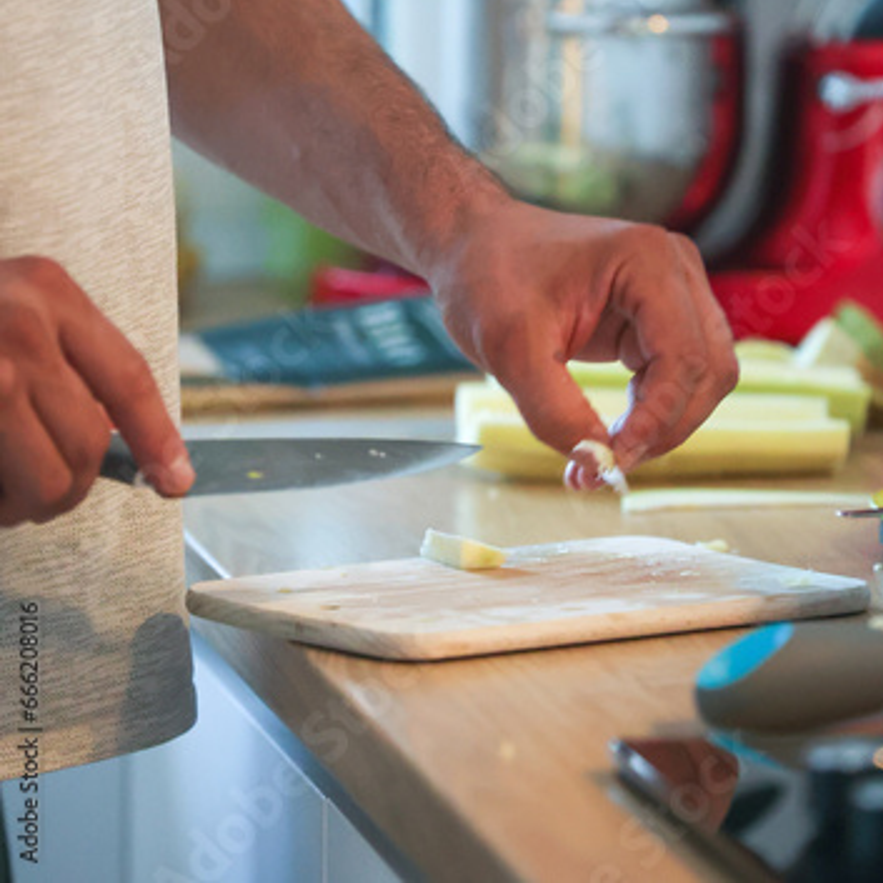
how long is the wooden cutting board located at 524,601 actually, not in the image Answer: ~28 centimeters
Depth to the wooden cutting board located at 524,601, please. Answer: ~120 centimeters
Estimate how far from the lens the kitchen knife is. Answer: ~128 centimeters
